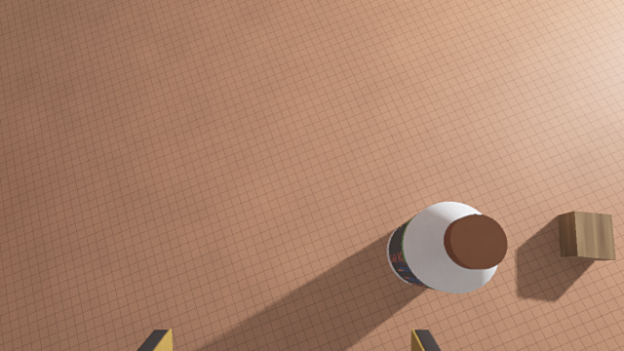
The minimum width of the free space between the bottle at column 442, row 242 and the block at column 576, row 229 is 9.7 cm.
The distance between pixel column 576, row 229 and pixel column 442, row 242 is 17.9 cm.
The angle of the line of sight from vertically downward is 15°.
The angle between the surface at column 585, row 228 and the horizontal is 0°.
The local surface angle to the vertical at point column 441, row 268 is 30°.
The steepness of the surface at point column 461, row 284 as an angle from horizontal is 60°.
